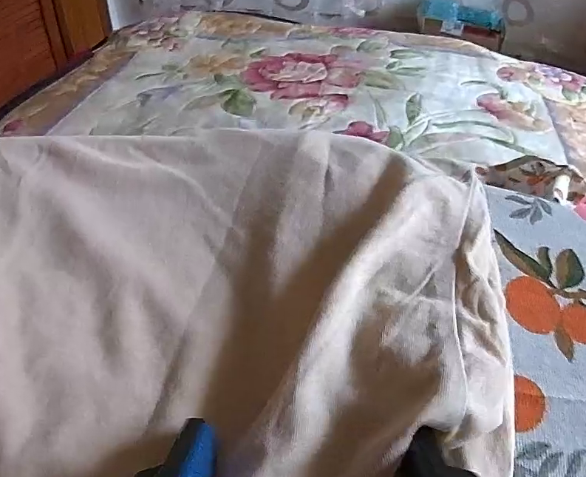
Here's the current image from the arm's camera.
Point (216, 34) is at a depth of 1.143 m.
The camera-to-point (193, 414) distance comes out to 0.134 m.
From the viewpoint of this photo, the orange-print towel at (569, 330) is 0.166 m away.
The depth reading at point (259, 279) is 0.169 m.
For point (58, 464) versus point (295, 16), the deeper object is point (295, 16).
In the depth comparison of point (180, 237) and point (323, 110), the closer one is point (180, 237).
